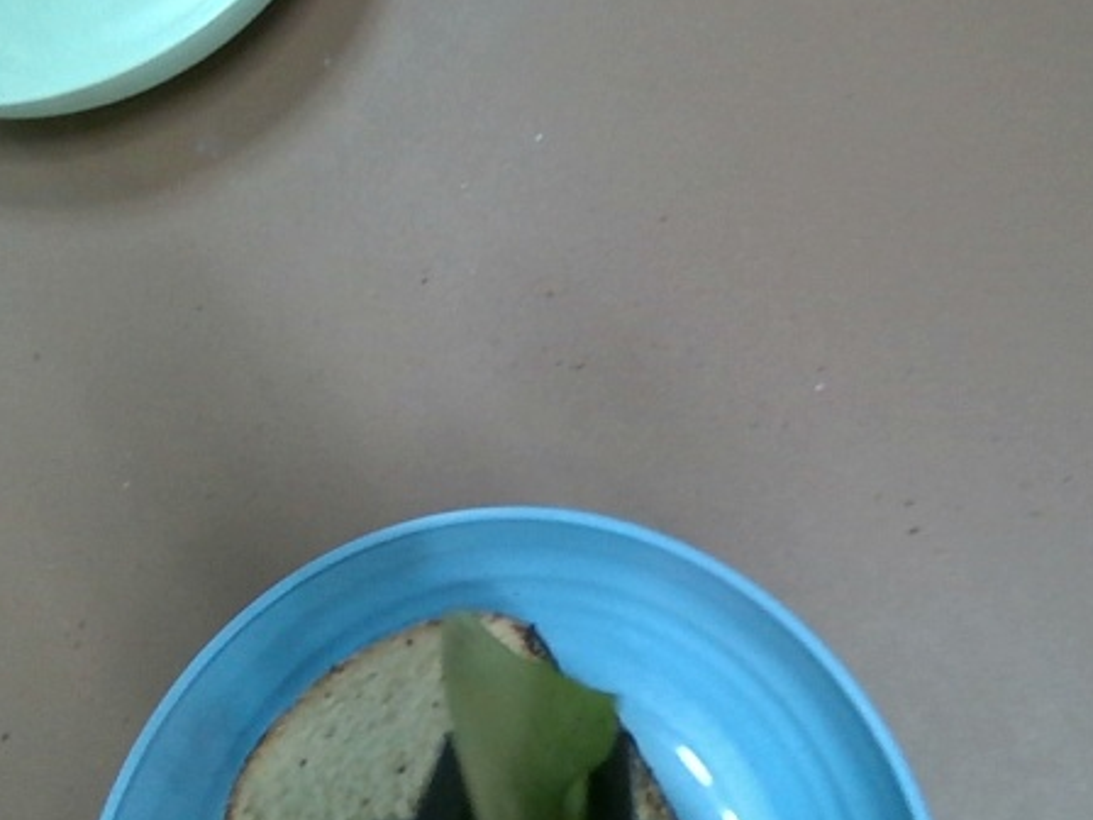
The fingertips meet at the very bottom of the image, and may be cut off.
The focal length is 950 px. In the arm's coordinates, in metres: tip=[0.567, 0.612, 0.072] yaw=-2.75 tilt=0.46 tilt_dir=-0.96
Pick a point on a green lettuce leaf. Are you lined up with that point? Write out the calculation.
Green lettuce leaf: pixel (523, 740)
Where the gripper would land: (541, 791)
Gap right in the picture ~ 0.003 m
Gap up in the picture ~ 0.007 m
Picture right, in the arm's axes = (cos(yaw), sin(yaw)) = (cos(-2.75), sin(-2.75)) = (-0.924, -0.382)
Picture up, in the arm's axes = (-sin(yaw), cos(yaw)) = (0.382, -0.924)
Move = gap right * picture right + gap up * picture up = 0.003 * (-0.924, -0.382) + 0.007 * (0.382, -0.924) = (0.000, -0.008) m
Goal = tip + move = (0.567, 0.612) + (0.000, -0.008) = (0.567, 0.604) m
Length of the move = sqrt(0.000**2 + (-0.008)**2) = 0.008 m
Lined up (within 0.02 m)? 0.008 < 0.02, so yes
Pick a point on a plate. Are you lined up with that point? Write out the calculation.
Plate: pixel (796, 665)
Where the gripper would land: (541, 791)
Gap right in the picture ~ 0.051 m
Gap up in the picture ~ 0.026 m
Picture right, in the arm's axes = (cos(yaw), sin(yaw)) = (cos(-2.75), sin(-2.75)) = (-0.924, -0.382)
Picture up, in the arm's axes = (-sin(yaw), cos(yaw)) = (0.382, -0.924)
Move = gap right * picture right + gap up * picture up = 0.051 * (-0.924, -0.382) + 0.026 * (0.382, -0.924) = (-0.037, -0.044) m
Goal = tip + move = (0.567, 0.612) + (-0.037, -0.044) = (0.530, 0.568) m
Length of the move = sqrt((-0.037)**2 + (-0.044)**2) = 0.057 m
Lined up (within 0.02 m)? 0.057 >= 0.02, so no
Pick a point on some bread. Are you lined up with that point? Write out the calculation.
Bread: pixel (345, 750)
Where the gripper would land: (541, 791)
Gap right in the picture ~ -0.057 m
Gap up in the picture ~ 0.009 m
Picture right, in the arm's axes = (cos(yaw), sin(yaw)) = (cos(-2.75), sin(-2.75)) = (-0.924, -0.382)
Picture up, in the arm's axes = (-sin(yaw), cos(yaw)) = (0.382, -0.924)
Move = gap right * picture right + gap up * picture up = -0.057 * (-0.924, -0.382) + 0.009 * (0.382, -0.924) = (0.056, 0.013) m
Goal = tip + move = (0.567, 0.612) + (0.056, 0.013) = (0.623, 0.625) m
Length of the move = sqrt(0.056**2 + 0.013**2) = 0.057 m
Lined up (within 0.02 m)? 0.057 >= 0.02, so no
